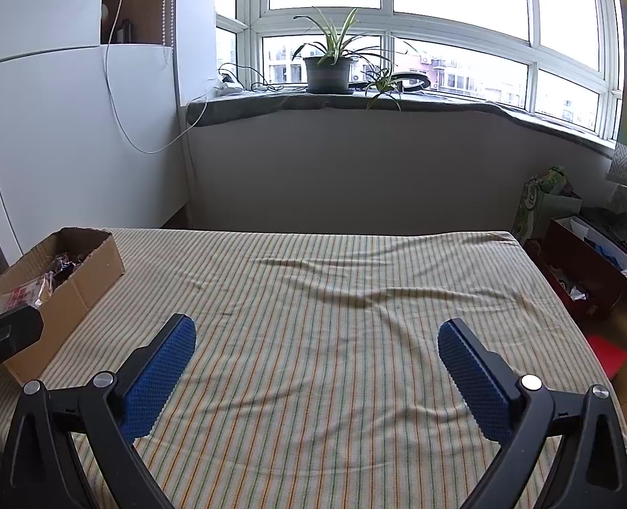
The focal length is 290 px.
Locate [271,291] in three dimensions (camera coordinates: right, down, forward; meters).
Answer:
(-0.051, 0.045, 0.349)

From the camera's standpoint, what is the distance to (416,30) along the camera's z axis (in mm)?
1094

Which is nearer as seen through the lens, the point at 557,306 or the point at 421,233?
the point at 557,306

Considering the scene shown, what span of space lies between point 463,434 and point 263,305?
0.248m

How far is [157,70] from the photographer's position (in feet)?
1.977

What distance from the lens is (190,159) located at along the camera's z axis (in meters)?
0.833

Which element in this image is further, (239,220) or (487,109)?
(239,220)

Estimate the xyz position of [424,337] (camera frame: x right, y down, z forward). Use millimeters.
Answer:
(115, 87, 282)

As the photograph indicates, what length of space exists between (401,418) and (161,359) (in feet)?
0.664

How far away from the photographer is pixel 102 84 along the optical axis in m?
0.430

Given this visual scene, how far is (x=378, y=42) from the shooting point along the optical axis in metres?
1.184

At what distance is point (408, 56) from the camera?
1.210 metres

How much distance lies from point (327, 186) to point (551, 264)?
709 millimetres

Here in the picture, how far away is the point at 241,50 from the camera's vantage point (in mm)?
1204

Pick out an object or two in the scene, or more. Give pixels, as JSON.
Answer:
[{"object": "dark red box", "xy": [585, 263]}]

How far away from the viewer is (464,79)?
4.000ft

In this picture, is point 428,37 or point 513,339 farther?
point 428,37

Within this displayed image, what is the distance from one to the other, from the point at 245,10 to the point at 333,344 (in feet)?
5.230
